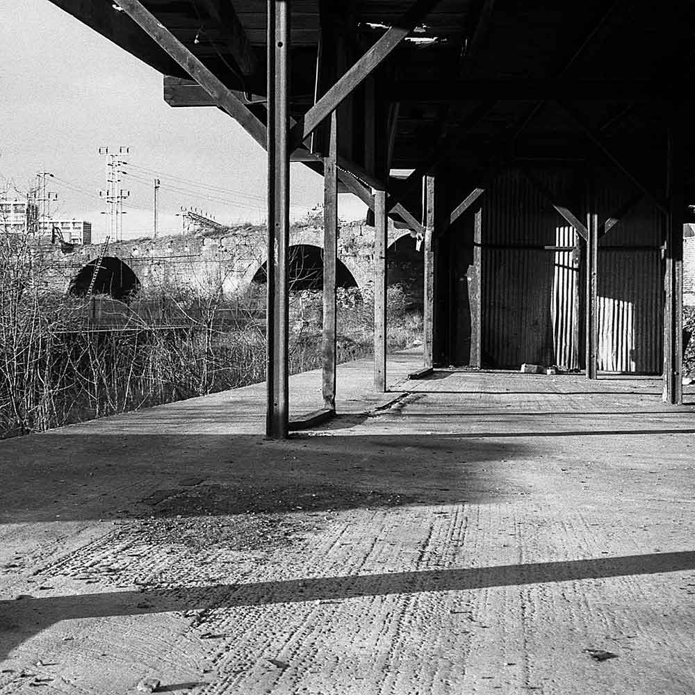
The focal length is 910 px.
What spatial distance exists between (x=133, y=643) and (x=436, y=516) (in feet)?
6.12

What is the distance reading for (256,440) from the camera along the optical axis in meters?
6.32

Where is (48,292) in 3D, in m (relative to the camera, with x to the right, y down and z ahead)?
(-3.82, -0.70, 11.61)

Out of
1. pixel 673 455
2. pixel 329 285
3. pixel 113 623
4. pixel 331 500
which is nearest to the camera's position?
pixel 113 623

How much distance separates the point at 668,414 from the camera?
831cm

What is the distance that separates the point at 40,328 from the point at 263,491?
754 centimetres

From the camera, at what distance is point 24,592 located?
9.16ft

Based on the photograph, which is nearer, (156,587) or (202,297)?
(156,587)

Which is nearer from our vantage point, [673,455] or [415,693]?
[415,693]

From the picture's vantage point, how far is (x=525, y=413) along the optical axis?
27.3 feet

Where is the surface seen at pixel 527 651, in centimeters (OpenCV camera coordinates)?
(46, 78, 234)

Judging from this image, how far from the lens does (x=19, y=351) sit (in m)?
11.0

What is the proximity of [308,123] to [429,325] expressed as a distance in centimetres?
795

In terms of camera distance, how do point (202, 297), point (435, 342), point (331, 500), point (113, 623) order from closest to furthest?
point (113, 623) < point (331, 500) < point (435, 342) < point (202, 297)

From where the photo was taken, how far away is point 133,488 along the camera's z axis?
448cm

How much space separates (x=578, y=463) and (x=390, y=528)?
2.10m

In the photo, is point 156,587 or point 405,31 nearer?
point 156,587

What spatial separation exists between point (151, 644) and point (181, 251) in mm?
30089

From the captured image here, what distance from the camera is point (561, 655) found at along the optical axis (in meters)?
2.31

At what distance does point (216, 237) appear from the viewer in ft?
102

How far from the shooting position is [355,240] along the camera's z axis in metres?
29.3

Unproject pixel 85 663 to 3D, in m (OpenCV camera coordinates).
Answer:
(-0.64, 0.77, 2.22)

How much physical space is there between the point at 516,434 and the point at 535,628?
4.36 meters
